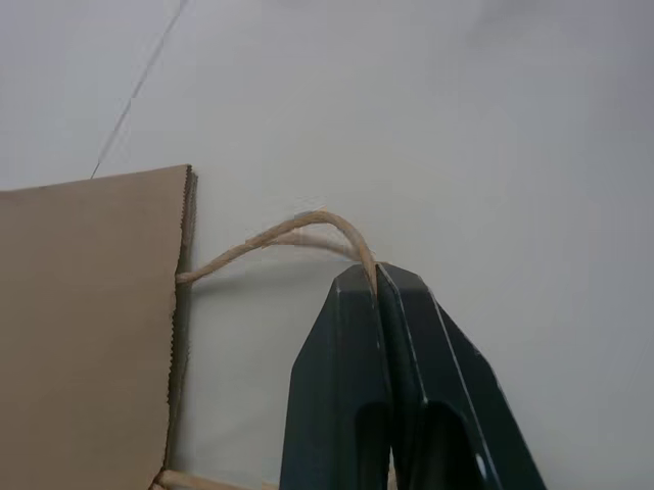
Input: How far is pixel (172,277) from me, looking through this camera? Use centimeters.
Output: 12.6 cm.
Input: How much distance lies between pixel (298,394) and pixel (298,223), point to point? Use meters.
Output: 0.068 m.
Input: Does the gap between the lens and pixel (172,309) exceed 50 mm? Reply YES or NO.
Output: YES.
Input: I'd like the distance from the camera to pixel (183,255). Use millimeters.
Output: 133 mm.
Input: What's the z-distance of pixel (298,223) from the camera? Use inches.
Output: 4.9 in.
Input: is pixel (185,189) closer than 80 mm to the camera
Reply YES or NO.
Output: NO.
